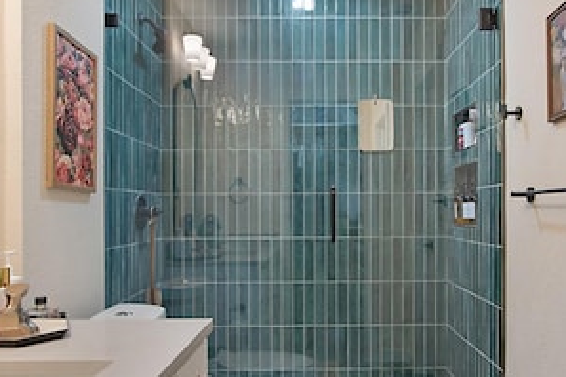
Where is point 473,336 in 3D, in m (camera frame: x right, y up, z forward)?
(0.87, -0.67, 2.48)

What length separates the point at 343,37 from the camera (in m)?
3.03

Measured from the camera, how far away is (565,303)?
157 cm

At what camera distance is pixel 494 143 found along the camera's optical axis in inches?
87.3

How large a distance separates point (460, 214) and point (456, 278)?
0.34m

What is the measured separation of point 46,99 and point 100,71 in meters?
0.45

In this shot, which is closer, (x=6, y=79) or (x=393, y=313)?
(x=6, y=79)

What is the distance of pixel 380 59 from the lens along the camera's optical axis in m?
3.02

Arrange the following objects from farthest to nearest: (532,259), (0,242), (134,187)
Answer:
1. (134,187)
2. (532,259)
3. (0,242)

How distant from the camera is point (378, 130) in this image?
3015 millimetres

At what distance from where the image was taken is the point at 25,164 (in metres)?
1.55

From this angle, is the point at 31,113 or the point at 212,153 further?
the point at 212,153

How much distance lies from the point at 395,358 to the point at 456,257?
67 cm

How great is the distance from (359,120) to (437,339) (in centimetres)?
125

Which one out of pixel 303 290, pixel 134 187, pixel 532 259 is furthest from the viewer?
pixel 303 290

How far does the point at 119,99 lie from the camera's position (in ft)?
7.72

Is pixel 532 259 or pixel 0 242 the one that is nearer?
pixel 0 242

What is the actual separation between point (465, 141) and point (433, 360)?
1.19 meters

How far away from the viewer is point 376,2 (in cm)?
303

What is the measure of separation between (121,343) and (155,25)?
197 cm

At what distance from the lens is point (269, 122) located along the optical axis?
9.94 feet

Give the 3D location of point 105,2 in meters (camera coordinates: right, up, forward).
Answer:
(-0.66, 0.70, 2.21)

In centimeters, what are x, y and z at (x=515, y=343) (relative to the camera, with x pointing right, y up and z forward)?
(85, -57, 199)
